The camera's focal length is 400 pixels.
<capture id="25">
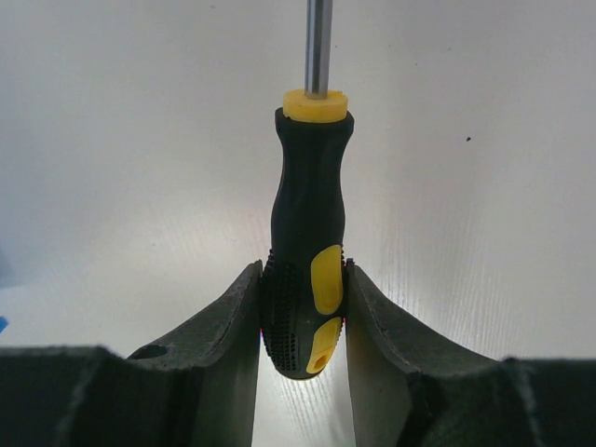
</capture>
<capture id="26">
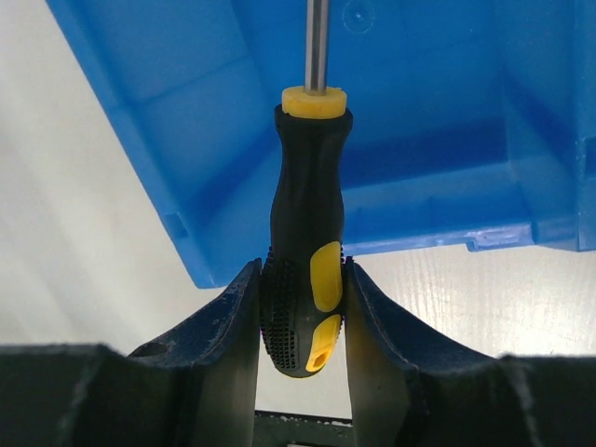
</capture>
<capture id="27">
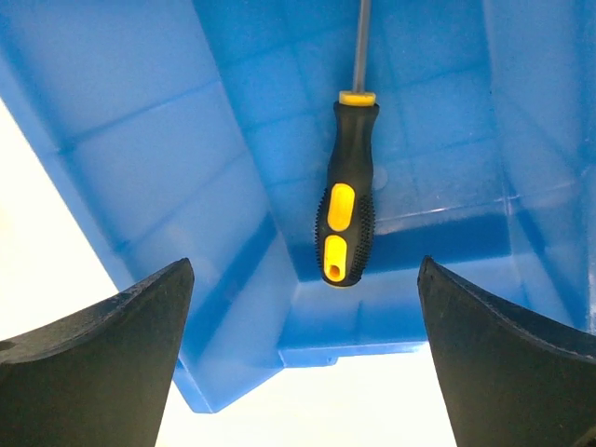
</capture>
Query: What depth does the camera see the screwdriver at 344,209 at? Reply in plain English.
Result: That's 0.197m.
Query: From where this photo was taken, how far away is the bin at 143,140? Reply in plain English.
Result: 0.151m.
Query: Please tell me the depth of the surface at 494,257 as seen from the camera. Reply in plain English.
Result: Approximately 0.213m.
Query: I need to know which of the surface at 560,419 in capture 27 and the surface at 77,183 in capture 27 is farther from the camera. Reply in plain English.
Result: The surface at 77,183 in capture 27 is more distant.
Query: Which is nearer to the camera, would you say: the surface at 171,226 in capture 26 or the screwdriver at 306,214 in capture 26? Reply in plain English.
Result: The screwdriver at 306,214 in capture 26, I think.
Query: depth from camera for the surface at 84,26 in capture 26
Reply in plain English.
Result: Approximately 0.126m.
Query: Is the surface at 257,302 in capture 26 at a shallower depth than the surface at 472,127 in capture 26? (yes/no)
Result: Yes
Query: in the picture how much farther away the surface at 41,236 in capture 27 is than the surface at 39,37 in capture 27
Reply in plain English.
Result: By about 0.185m.
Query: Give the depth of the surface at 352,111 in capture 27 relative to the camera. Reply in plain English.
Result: The camera is 0.184m from the surface at 352,111 in capture 27.
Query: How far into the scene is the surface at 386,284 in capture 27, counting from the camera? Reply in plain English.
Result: Close to 0.228m.
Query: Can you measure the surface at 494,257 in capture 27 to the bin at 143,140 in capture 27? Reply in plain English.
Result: Around 0.182m, point to point.
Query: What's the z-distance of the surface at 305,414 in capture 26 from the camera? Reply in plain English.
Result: The camera is 0.393m from the surface at 305,414 in capture 26.
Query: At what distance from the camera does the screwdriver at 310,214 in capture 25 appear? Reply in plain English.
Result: Its depth is about 0.112m.
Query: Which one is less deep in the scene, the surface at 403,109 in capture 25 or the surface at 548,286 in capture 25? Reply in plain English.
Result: the surface at 403,109 in capture 25
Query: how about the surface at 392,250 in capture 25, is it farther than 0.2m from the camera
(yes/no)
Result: Yes
